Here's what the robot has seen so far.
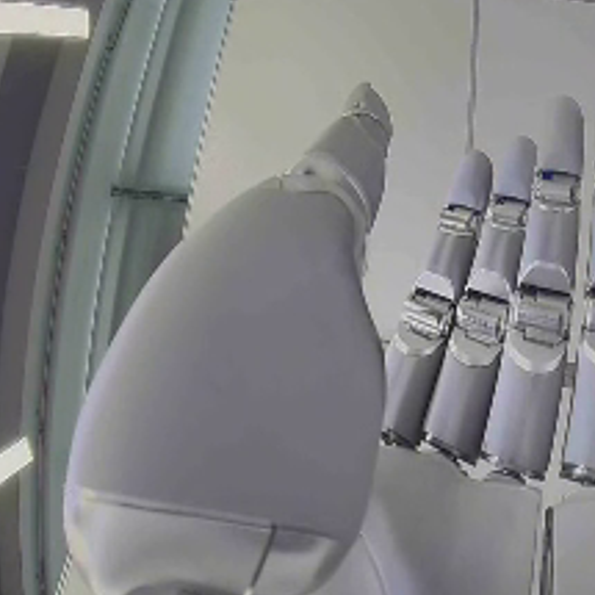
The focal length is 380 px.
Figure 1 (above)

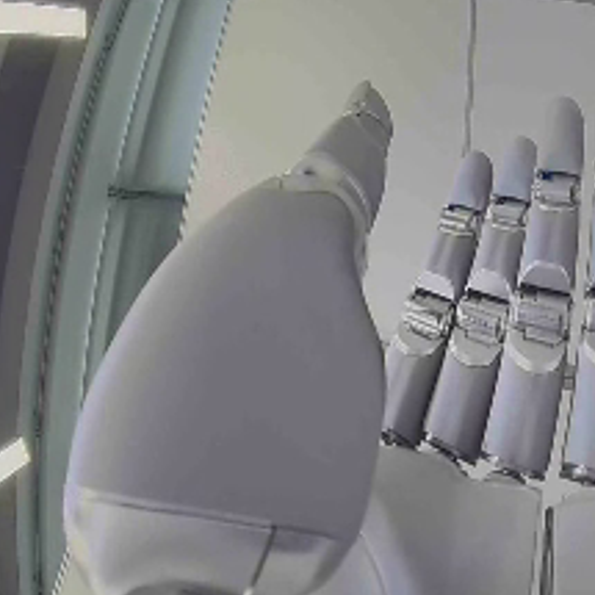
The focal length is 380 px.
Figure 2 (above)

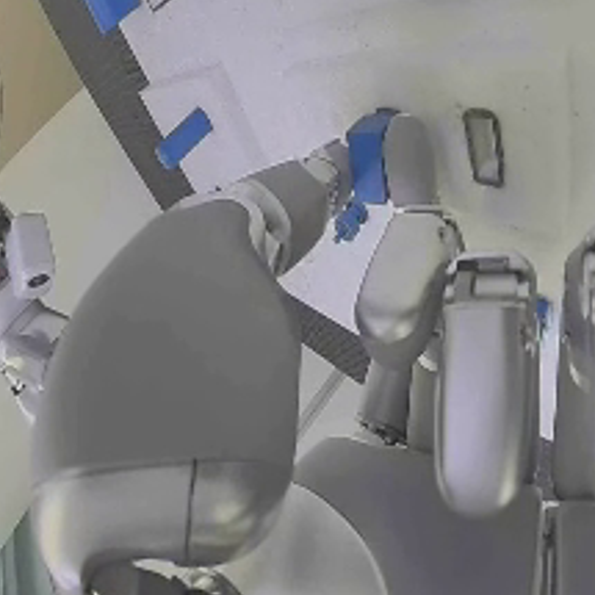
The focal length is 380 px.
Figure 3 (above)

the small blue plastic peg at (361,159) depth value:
0.4 feet.
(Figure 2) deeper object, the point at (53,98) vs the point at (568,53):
The point at (53,98).
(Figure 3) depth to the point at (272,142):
0.7 feet.
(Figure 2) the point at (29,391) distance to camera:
4.8 feet.
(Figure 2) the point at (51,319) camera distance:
5.0 feet.
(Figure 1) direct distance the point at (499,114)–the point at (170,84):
4.5 feet.
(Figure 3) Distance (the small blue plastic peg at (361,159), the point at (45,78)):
4.8 feet.
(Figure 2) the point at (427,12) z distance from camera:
2.6 feet.
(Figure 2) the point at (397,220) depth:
2.7 feet.
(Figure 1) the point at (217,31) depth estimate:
4.6 feet.
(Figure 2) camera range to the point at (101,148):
4.9 feet.
